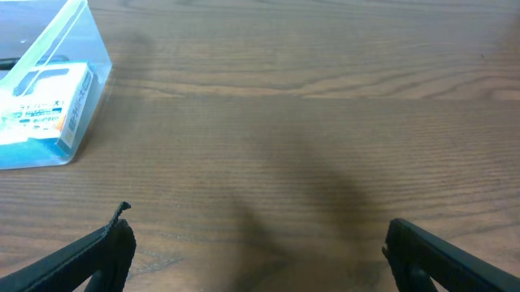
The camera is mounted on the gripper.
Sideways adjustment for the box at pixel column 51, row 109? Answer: Left by 204 mm.
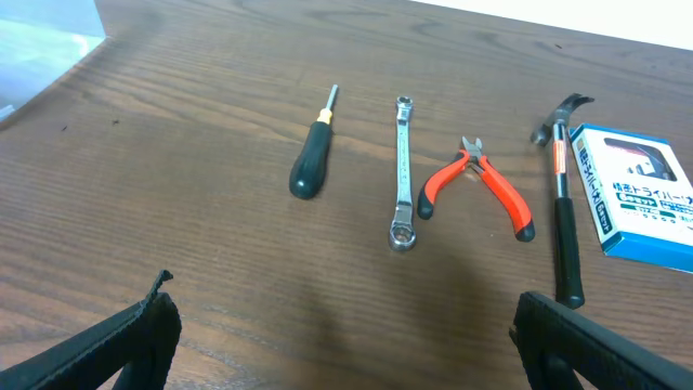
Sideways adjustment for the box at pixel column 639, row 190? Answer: Right by 231 mm.
